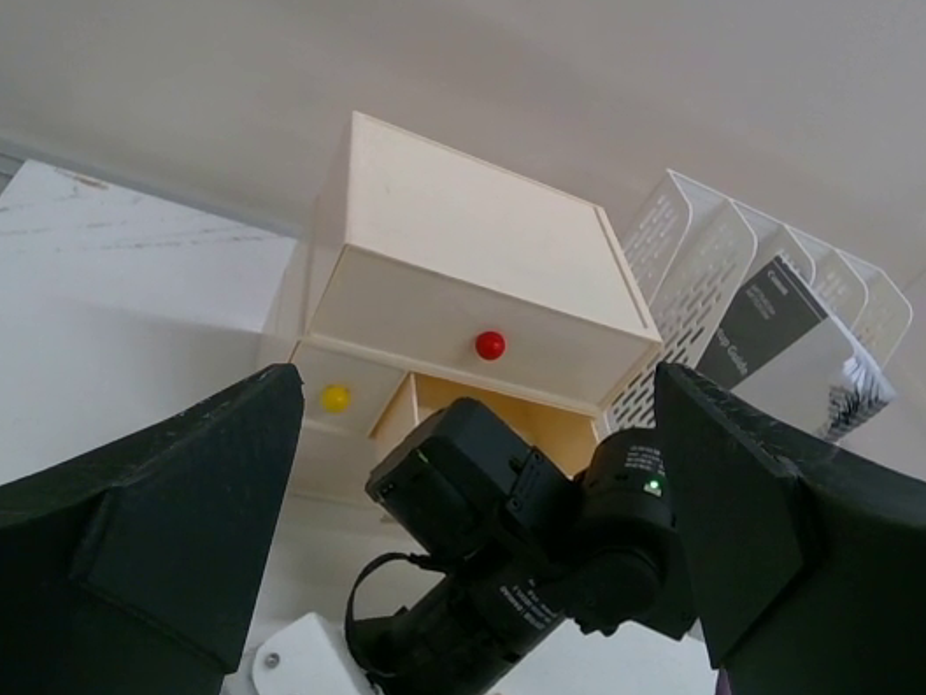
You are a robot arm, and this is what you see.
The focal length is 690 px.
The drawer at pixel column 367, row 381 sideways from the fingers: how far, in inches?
left 3.2 in
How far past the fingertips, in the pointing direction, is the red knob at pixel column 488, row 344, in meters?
0.176 m
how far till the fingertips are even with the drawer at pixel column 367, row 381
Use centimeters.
16.6 cm
